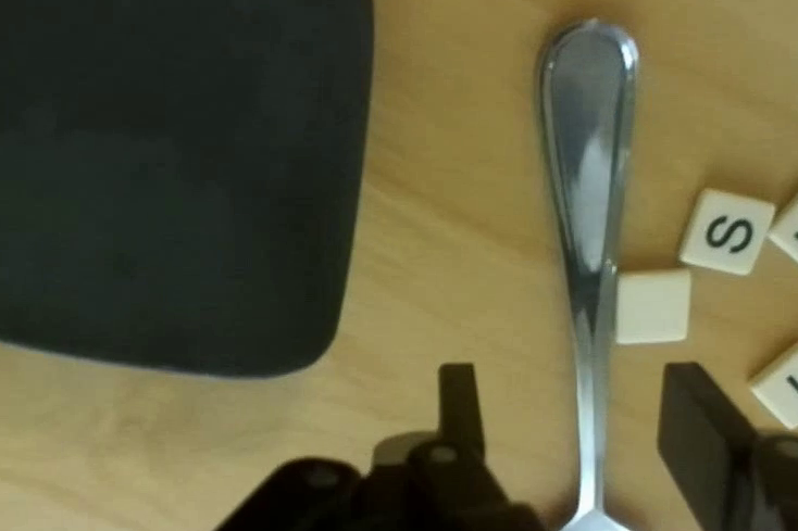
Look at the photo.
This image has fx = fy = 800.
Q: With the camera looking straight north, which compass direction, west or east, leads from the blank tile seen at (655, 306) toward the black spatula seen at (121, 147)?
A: West
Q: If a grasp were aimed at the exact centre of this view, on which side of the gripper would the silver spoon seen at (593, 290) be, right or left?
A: Right
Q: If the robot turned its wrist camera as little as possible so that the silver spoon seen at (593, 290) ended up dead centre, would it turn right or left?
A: Right
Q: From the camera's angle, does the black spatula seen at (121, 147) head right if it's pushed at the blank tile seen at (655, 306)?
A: Yes
